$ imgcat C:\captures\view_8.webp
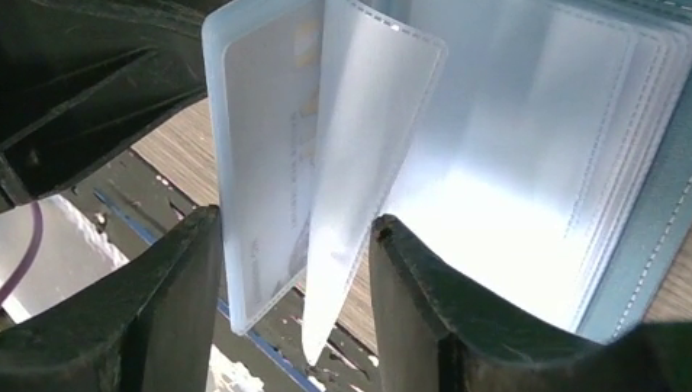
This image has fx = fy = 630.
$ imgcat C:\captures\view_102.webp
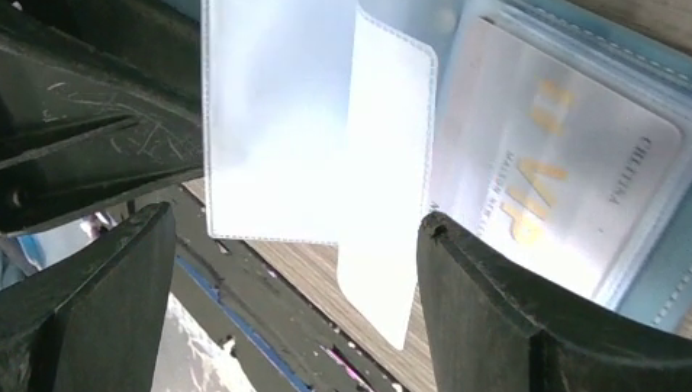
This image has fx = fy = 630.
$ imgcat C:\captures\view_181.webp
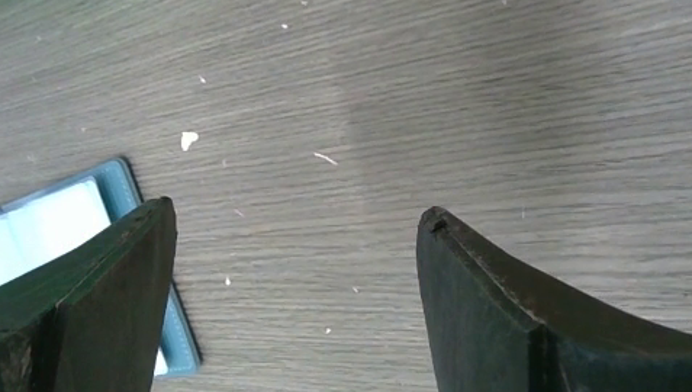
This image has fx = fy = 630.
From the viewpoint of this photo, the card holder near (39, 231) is 30.4 centimeters away.
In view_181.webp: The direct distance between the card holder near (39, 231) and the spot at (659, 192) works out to 27.0 centimeters.
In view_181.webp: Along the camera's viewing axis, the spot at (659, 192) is 18.7 centimeters out.
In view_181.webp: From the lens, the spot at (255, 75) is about 23.6 centimeters away.
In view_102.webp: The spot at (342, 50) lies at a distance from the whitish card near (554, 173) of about 5.8 centimeters.
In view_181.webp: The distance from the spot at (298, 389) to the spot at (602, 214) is 14.4 centimeters.
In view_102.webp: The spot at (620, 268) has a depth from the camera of 15.3 centimeters.
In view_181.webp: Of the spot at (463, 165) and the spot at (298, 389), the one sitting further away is the spot at (298, 389).
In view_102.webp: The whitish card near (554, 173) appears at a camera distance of 15.2 centimeters.
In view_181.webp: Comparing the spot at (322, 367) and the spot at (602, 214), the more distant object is the spot at (322, 367).
